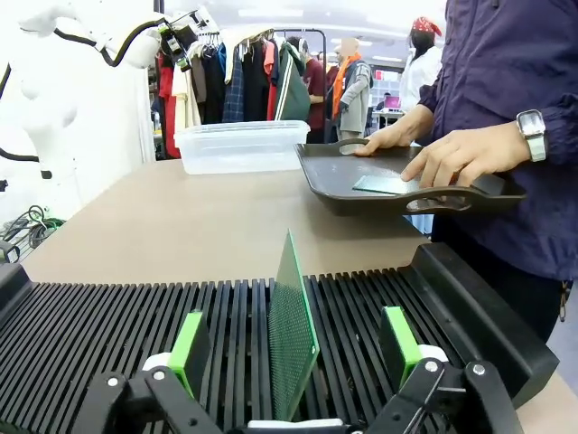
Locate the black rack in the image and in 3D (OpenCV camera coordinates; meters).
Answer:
(108, 326), at (-0.147, 0.083, 0.228)

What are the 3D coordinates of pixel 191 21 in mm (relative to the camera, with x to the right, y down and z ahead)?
(-257, -533, 713)

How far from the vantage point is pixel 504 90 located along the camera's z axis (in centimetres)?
35.0

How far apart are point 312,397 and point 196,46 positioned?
210.3cm

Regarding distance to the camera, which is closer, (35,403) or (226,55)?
(35,403)

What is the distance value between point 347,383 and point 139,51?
0.956 metres

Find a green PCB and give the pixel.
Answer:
[291, 298]

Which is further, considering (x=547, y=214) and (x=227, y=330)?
(x=547, y=214)

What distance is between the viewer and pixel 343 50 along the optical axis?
3053 millimetres

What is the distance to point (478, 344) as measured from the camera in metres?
0.197

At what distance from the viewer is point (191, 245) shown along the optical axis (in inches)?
16.20

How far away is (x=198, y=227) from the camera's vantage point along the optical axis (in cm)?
46.6

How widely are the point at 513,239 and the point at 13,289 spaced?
609 millimetres

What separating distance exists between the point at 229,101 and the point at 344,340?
1.821 m

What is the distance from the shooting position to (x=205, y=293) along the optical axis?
279 mm

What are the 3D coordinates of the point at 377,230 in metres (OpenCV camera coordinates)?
(0.123, 0.008, 0.445)

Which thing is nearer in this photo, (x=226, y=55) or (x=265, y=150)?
(x=265, y=150)

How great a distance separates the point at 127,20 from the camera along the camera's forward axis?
738 mm

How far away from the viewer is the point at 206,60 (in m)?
1.783
